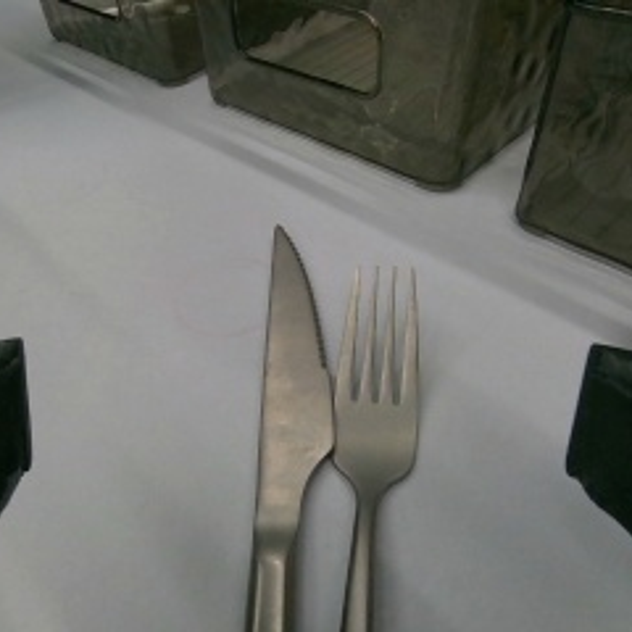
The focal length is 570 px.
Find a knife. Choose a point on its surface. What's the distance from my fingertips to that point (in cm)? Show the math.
Where the fingertips would meet: at (284, 359), depth ≈ 11.2 cm
Knife: at (296, 433), depth ≈ 16.0 cm
Forward = object depth − fingertip depth = 16.0 − 11.2 = 4.8 cm
Right of the fingertips ≈ 0.7 cm
Down from the fingertips ≈ 2.4 cm
Straight-line distance = √(forward² + right² + down²) = √(4.8² + 0.7² + 2.4²) = 5.4 cm
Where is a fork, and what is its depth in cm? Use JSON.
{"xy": [377, 414], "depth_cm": 16.1}
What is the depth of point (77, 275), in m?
0.223
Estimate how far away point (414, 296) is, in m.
0.189
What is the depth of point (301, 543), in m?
0.141
